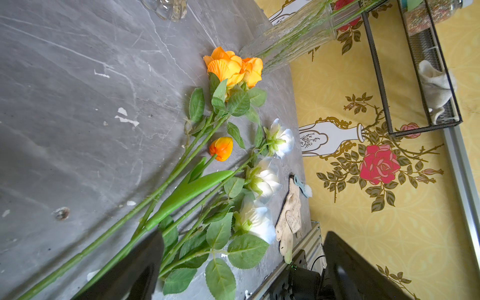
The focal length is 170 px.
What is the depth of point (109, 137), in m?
0.17
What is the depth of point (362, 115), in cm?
61.0
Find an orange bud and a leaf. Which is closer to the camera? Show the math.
Orange bud: at (222, 145), depth ≈ 26.8 cm
Leaf: at (247, 247), depth ≈ 23.7 cm
Compare the depths: 23.7 < 26.8
Closer: leaf
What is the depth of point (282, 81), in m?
0.60
